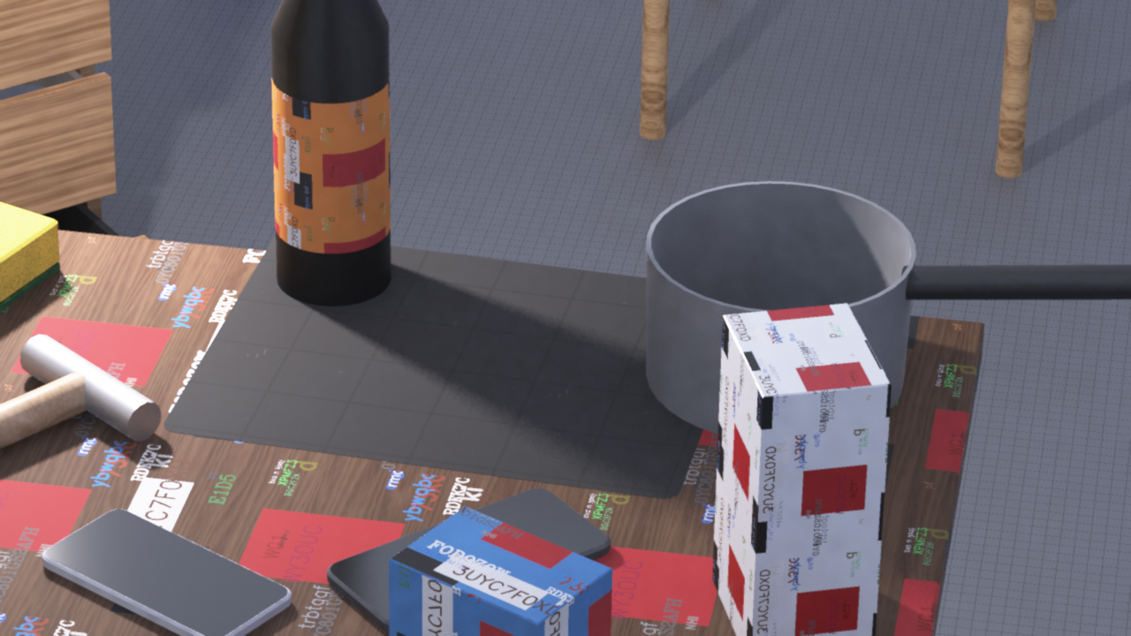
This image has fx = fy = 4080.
the depth at the box seen at (800, 473)? Give it in m. Digits only. 2.28
Quick one: depth of the hammer seen at (72, 396)? Give it in m. Digits only. 2.55
How far into the scene is the phone seen at (165, 577), counting from the camera? Give it in m. Digits only. 2.40
